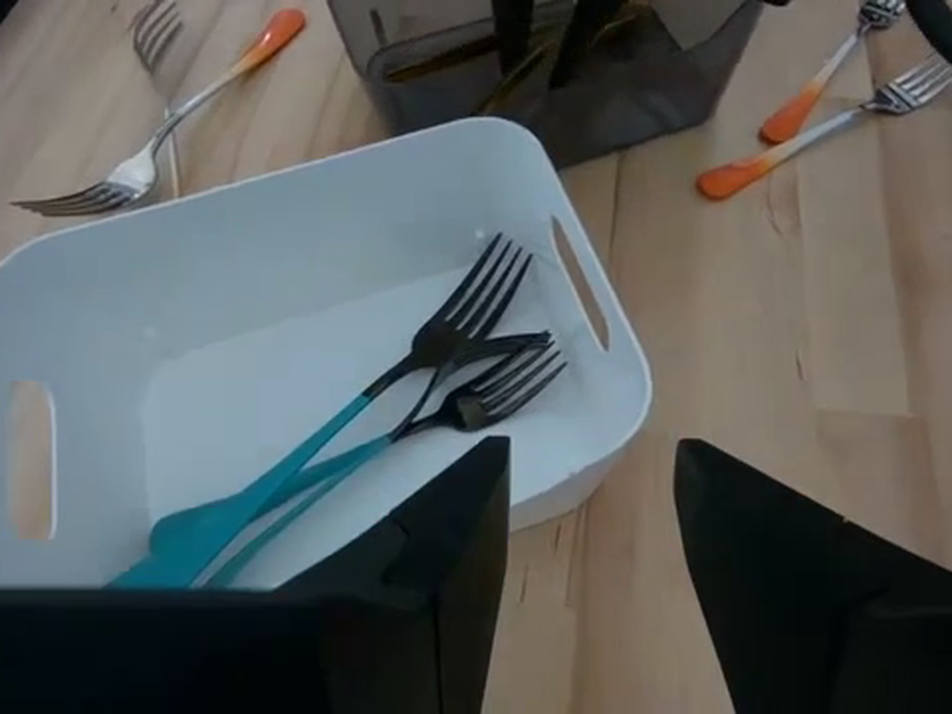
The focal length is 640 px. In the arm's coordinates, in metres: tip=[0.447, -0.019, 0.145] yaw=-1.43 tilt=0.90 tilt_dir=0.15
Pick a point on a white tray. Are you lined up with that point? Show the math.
White tray: pixel (304, 237)
Where the gripper would land if it went straight down: (582, 624)
Offset right in the picture ≈ -0.108 m
Offset up in the picture ≈ 0.136 m
Picture right, in the arm's axes = (cos(yaw), sin(yaw)) = (cos(-1.43), sin(-1.43)) = (0.140, -0.990)
Picture up, in the arm's axes = (-sin(yaw), cos(yaw)) = (0.990, 0.140)
Move = offset right × picture right + offset up × picture up = -0.108 × (0.140, -0.990) + 0.136 × (0.990, 0.140) = (0.120, 0.126) m
Target = tip + move = (0.447, -0.019) + (0.120, 0.126) = (0.567, 0.107) m
Length of the move = √(0.120² + 0.126²) = 0.174 m
Lined up (within 0.02 m)? 0.174 ≥ 0.02, so no
